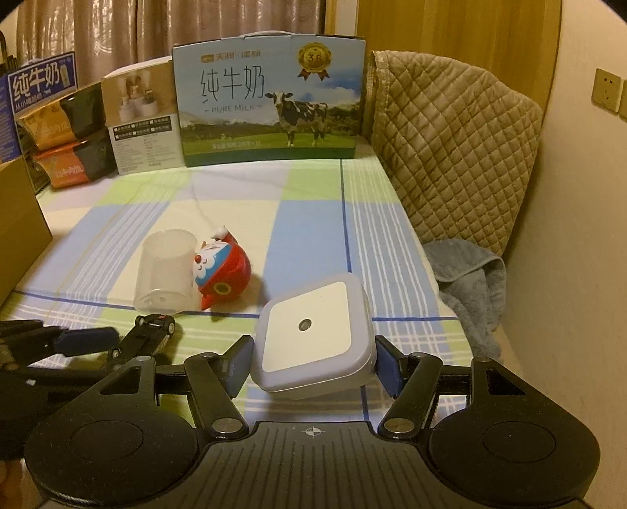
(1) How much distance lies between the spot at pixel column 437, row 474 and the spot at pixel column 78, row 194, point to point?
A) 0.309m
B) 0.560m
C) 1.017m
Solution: B
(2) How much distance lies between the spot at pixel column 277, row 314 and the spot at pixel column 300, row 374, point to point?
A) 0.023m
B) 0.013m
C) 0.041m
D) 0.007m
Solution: C
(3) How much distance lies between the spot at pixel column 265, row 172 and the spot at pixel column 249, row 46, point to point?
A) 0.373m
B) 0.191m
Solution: B
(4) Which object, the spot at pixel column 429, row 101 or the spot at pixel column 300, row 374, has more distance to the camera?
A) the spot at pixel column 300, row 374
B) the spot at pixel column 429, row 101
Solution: B
